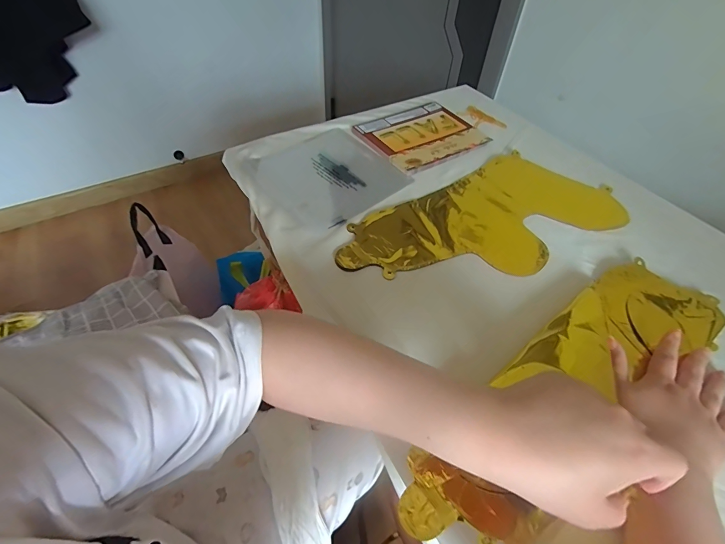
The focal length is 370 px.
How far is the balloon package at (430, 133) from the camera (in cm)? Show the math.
Endpoints: (352, 127), (490, 139)
Physical span ≈ 25.5 cm
Span in the image = √((490 − 352)² + (139 − 127)²) = 139 px
Distance = focal length × physical span / span in the image = 370 × 25.5 / 139 = 67.9 cm
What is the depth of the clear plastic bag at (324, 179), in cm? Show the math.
Endpoints: (254, 174), (411, 181)
Physical span ≈ 25.2 cm
Span in the image = √((411 − 254)² + (181 − 174)²) = 157 px
Distance = focal length × physical span / span in the image = 370 × 25.2 / 157 = 59.4 cm
